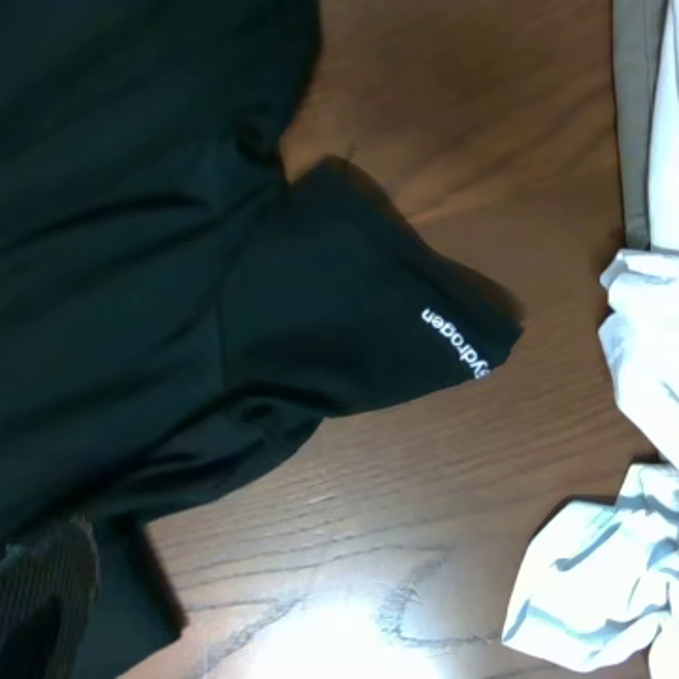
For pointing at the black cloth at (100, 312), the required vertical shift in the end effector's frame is down.
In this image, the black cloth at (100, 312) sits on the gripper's left.
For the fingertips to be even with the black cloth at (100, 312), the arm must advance 0.251 meters.
